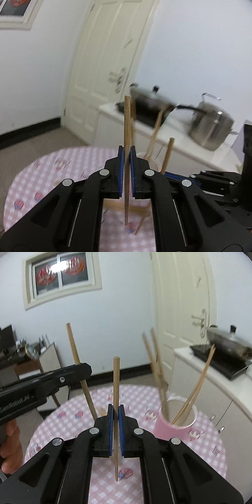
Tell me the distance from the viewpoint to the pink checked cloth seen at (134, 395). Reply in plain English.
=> Somewhere near 41.6 centimeters.
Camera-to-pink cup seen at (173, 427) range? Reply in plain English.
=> It's 18.4 centimeters away.
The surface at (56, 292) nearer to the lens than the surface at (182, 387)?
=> no
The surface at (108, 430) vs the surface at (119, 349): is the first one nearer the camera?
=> yes
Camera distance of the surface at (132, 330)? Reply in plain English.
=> Approximately 150.6 centimeters.
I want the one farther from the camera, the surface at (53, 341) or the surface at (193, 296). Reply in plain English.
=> The surface at (53, 341), I'd say.
